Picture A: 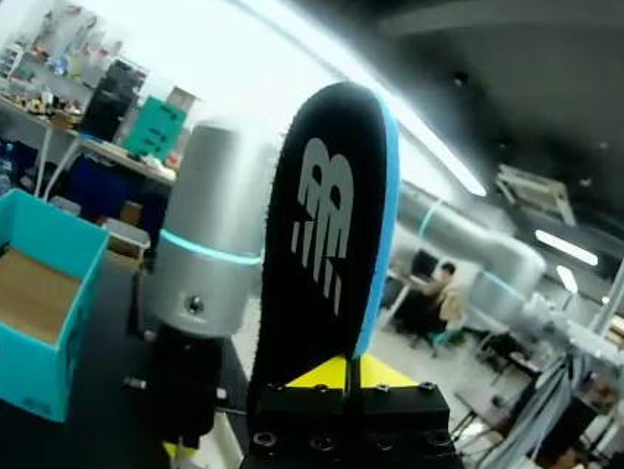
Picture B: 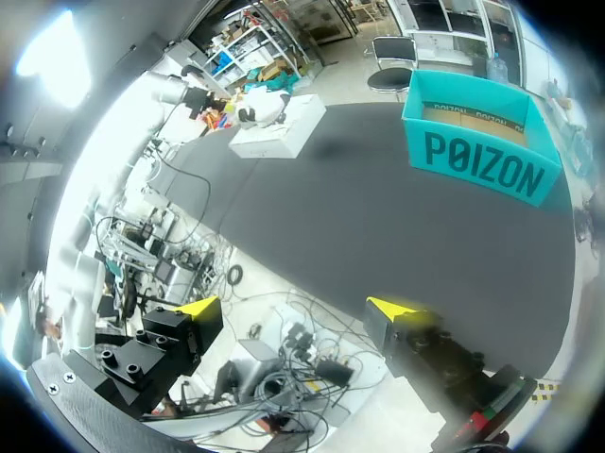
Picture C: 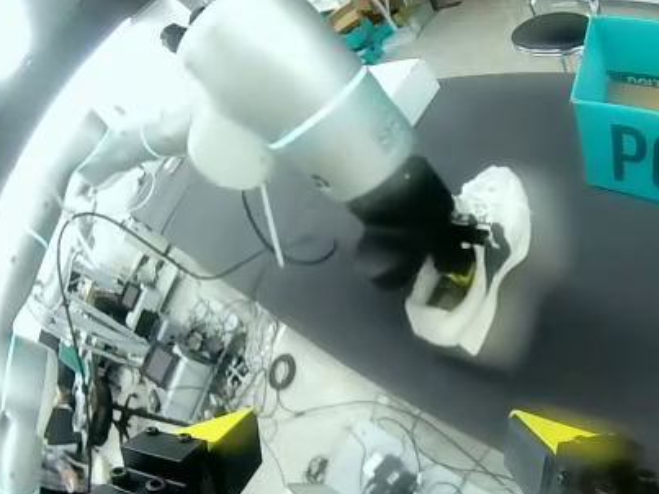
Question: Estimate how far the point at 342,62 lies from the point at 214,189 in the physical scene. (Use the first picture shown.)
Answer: about 3.15 m

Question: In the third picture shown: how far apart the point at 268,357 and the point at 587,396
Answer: about 1.74 m

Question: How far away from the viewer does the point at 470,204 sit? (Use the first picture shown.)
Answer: about 4.77 m

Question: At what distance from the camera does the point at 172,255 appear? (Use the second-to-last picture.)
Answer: about 2.18 m

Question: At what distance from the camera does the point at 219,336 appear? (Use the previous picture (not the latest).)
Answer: about 1.53 m

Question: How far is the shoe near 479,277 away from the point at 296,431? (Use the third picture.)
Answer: about 1.42 m

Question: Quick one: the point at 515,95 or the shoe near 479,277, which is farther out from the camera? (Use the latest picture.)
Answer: the point at 515,95

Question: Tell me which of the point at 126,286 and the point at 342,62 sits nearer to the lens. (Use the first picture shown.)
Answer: the point at 126,286

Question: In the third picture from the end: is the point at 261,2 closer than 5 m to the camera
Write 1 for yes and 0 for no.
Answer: 1

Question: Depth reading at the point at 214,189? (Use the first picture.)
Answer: about 0.24 m

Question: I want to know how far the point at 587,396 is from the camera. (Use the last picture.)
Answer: about 0.28 m

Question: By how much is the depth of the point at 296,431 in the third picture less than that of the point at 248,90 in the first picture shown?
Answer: 1.40 m

